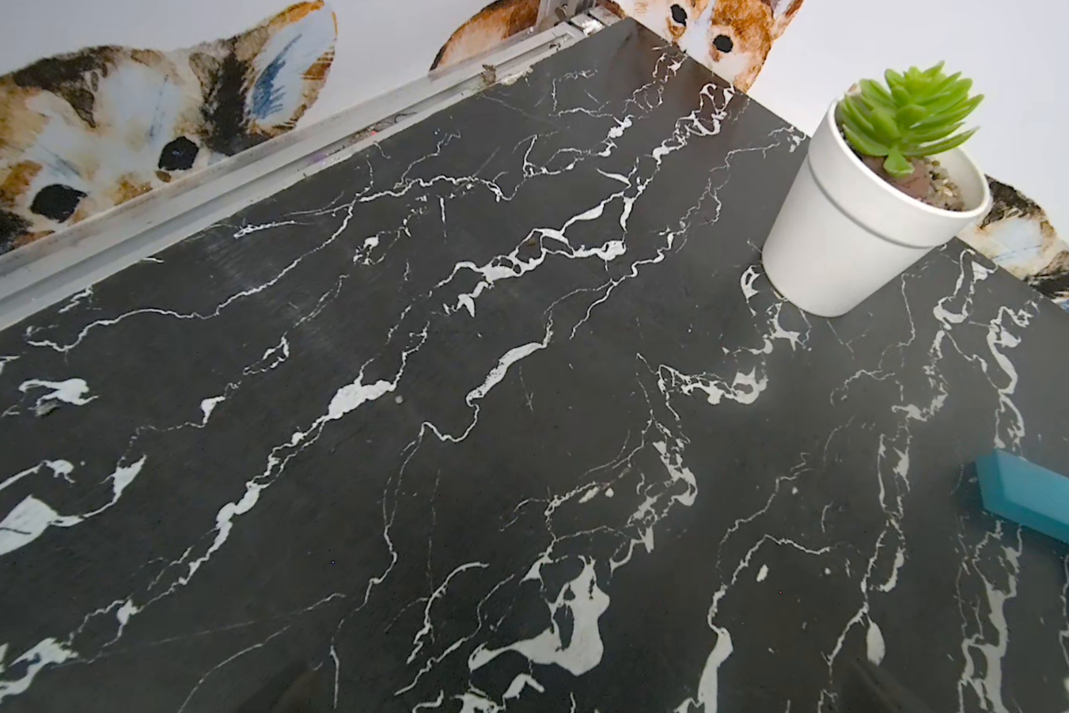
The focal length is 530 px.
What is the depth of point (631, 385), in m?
0.266
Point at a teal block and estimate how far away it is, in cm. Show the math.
Pixel: (1044, 501)
Opposite edges: (1029, 527), (1051, 471)
Size in pixels = sqrt((1051 - 1029)^2 + (527 - 471)^2) = 60 px
Physical size ≈ 3.3 cm
Distance = focal length * physical size / size in pixels = 530 * 3.3 / 60 = 29.1 cm
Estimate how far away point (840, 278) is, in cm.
30.1
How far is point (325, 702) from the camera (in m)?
0.171
